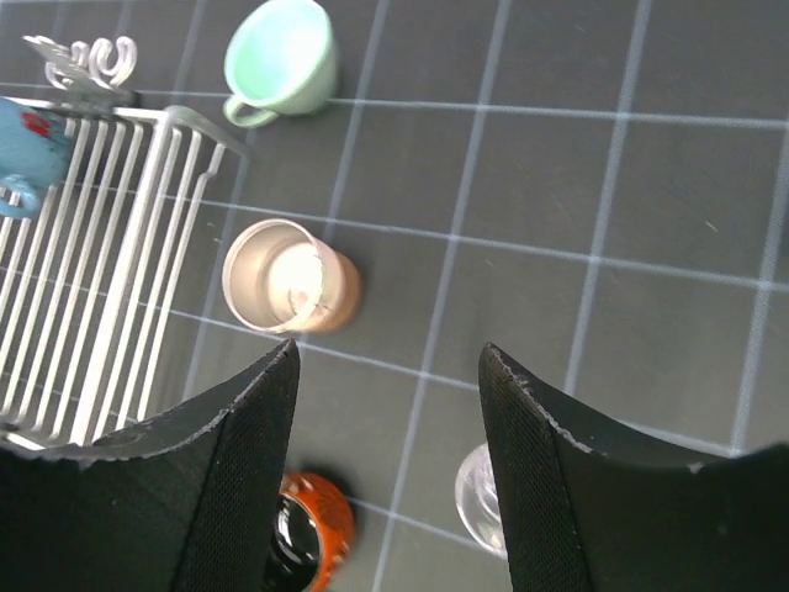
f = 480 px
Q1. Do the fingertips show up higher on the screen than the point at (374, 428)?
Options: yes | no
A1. yes

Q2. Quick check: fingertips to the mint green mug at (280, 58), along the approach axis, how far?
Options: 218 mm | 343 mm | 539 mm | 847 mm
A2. 343 mm

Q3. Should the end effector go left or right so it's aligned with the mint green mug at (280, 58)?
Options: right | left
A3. left

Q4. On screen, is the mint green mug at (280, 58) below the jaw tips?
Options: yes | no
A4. no

